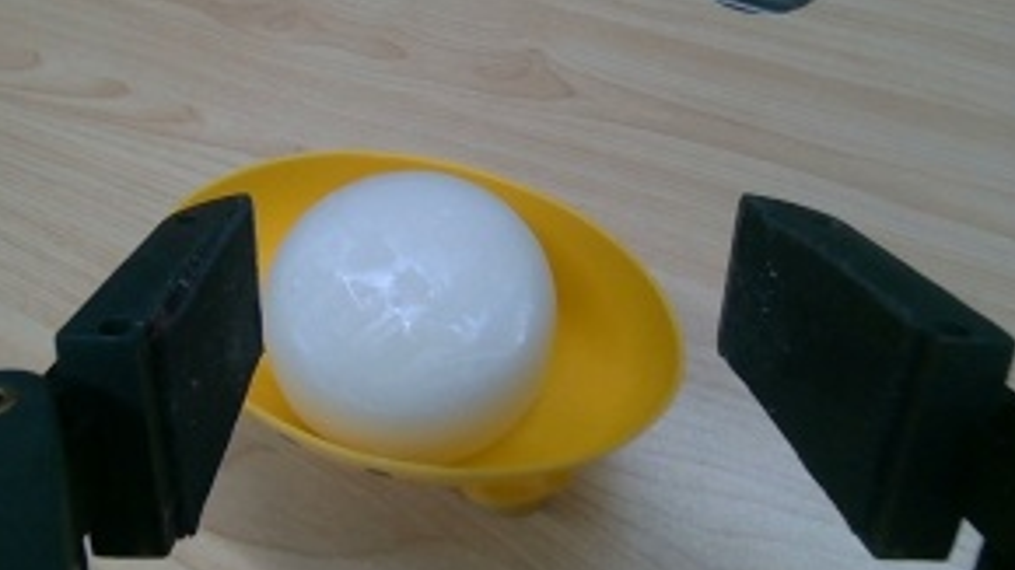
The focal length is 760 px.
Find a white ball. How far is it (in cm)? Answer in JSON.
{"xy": [407, 305], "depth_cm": 16.1}
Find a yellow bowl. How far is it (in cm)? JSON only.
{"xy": [614, 379], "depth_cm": 17.3}
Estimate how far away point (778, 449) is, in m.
0.199
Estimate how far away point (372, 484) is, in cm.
20.4
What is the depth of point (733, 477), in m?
0.196
